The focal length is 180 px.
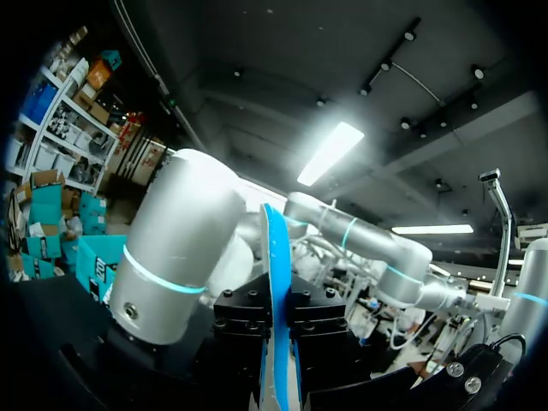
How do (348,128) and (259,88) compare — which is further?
(259,88)

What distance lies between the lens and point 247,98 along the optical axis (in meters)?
2.595

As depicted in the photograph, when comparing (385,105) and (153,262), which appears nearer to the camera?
(153,262)

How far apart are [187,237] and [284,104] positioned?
9.366 feet

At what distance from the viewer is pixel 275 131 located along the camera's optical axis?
319.0cm

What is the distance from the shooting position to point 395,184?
2875 millimetres

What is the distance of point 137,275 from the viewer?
0.108 metres

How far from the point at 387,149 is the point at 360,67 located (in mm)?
1373

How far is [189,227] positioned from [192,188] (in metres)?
0.030

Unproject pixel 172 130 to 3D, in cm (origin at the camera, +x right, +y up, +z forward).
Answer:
(-276.0, 208.4, 378.0)

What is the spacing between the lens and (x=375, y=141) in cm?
229.0

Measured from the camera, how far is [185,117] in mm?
3081

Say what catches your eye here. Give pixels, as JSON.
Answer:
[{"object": "insole", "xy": [274, 283]}]

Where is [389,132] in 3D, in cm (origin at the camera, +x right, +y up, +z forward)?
(150.5, 107.3, 197.5)

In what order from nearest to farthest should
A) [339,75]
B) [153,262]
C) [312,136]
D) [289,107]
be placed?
[153,262] < [339,75] < [289,107] < [312,136]

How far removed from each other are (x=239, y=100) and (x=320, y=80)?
5.048ft

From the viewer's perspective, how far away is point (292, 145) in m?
3.396

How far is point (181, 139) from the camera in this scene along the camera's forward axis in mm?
4032
